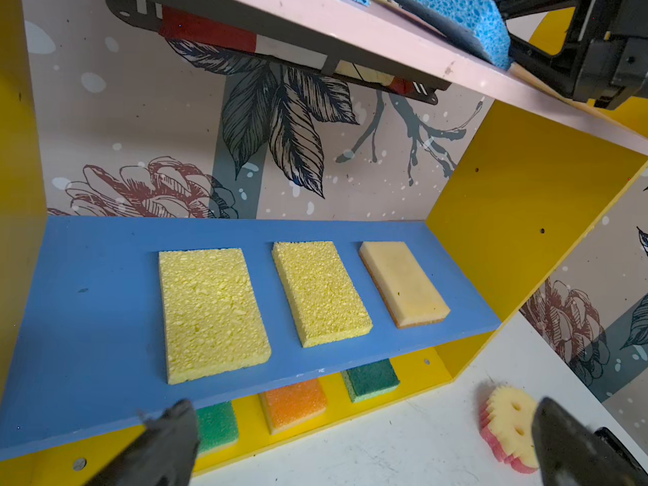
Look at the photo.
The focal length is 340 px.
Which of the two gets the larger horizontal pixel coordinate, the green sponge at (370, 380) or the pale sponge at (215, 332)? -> the green sponge
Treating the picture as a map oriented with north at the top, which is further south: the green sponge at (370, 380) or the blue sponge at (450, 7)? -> the green sponge
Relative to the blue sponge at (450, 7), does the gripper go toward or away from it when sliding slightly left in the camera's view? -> away from
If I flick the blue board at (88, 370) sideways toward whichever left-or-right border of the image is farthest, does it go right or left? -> right
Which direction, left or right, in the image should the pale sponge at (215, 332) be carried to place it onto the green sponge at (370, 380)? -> right
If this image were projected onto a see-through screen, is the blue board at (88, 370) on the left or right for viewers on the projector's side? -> left
